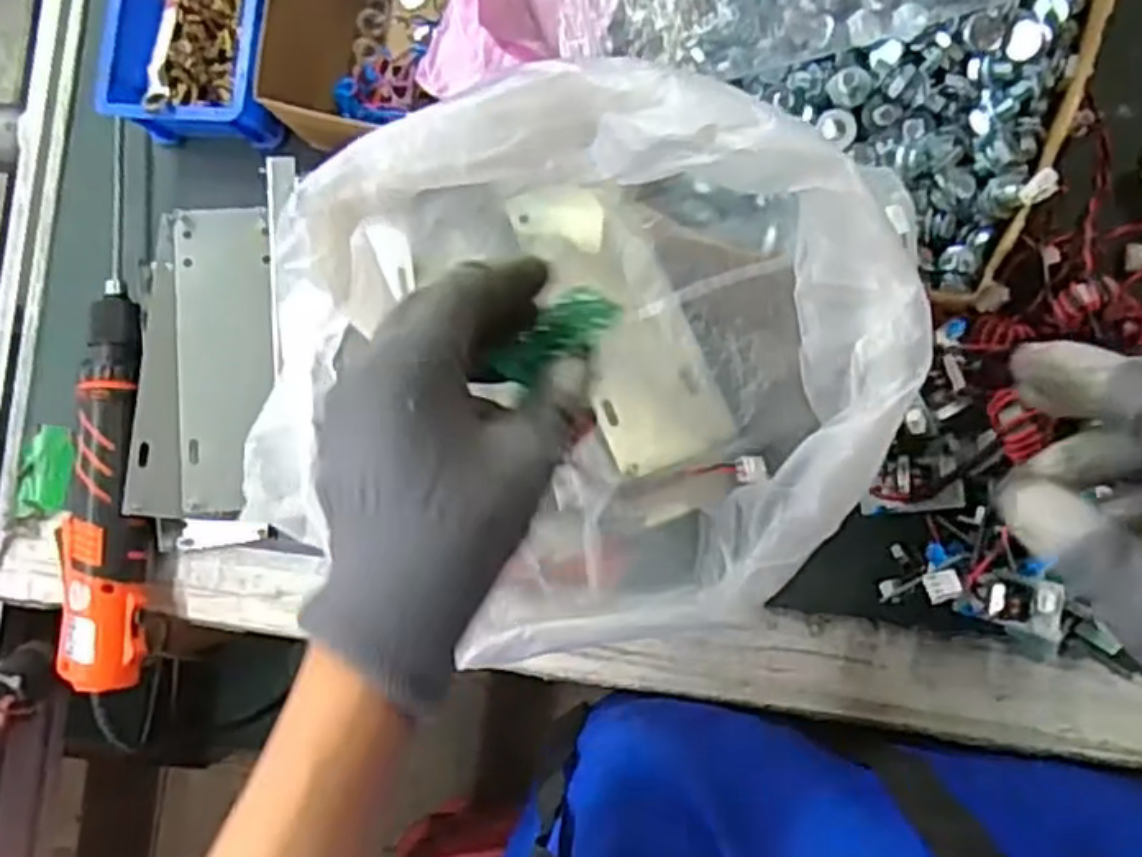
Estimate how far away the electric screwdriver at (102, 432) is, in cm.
59.2
